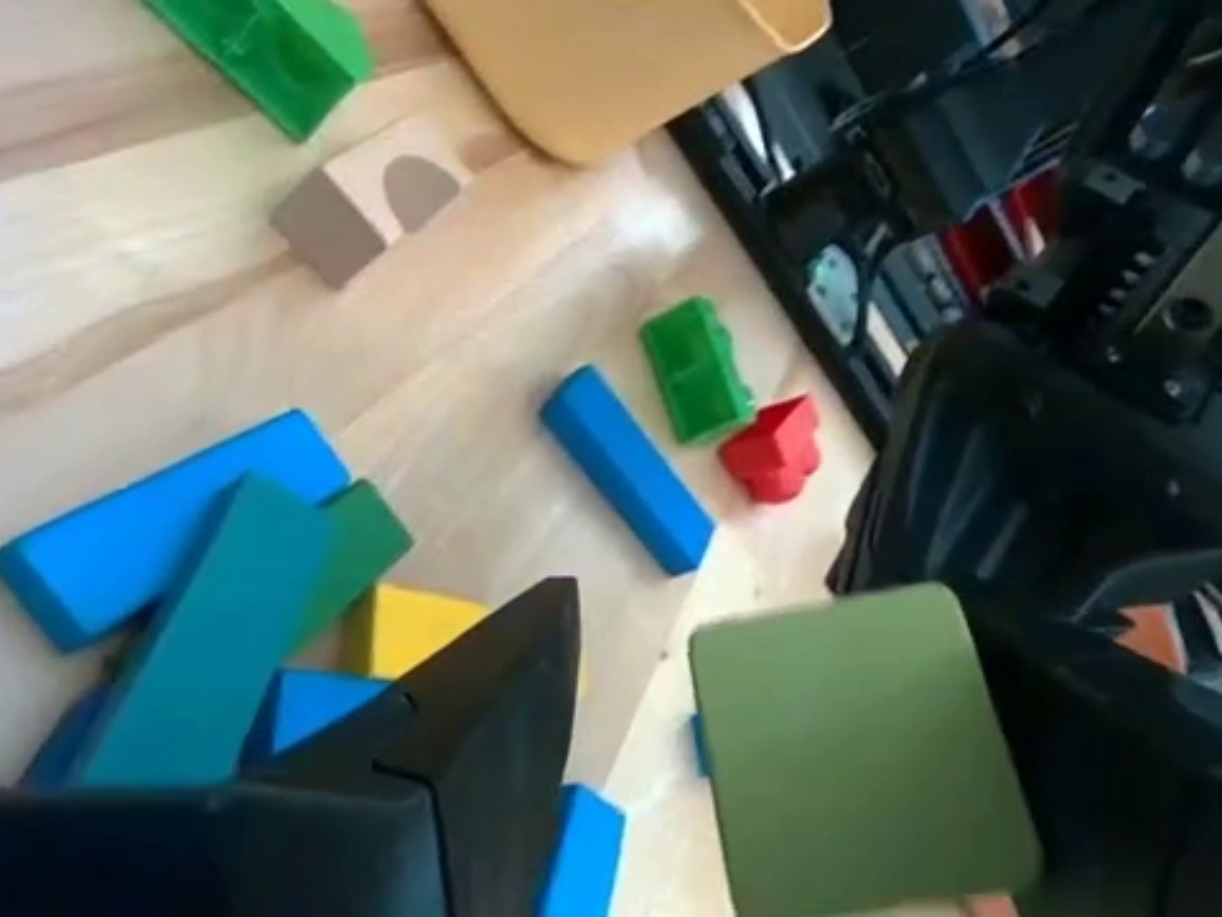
Quick question, how long is the small pale green plastic block at x=688, y=347?
=> 6.4cm
Ignore everything else; how wide is the small pale green plastic block at x=688, y=347?
=> 3.6cm
The red block at x=772, y=454 is how far from the camera?
=> 40.1cm
